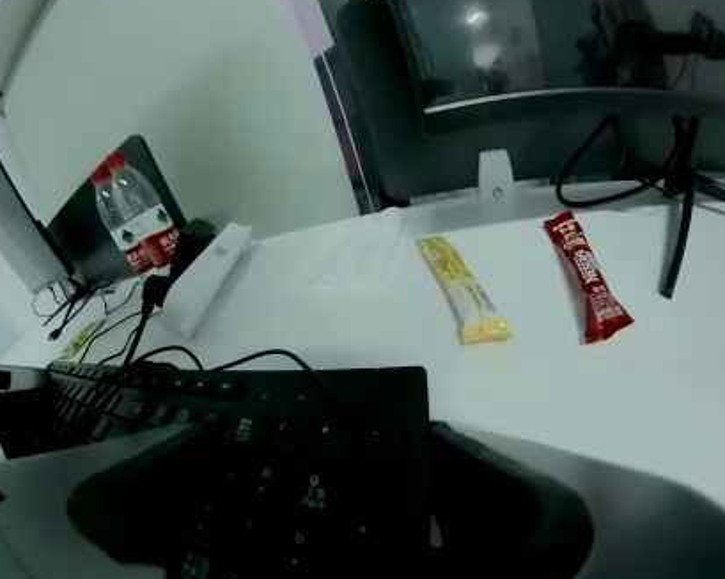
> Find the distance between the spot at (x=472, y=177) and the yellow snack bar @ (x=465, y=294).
7.9 inches
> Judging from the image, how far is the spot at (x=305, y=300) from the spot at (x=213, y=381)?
4.2 inches
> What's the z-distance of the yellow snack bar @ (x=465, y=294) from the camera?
6.5 inches
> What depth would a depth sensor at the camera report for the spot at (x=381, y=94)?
10.2 inches
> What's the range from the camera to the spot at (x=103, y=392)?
4.8 inches
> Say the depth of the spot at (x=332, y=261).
10.5 inches
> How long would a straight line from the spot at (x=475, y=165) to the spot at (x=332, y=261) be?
7.9 inches
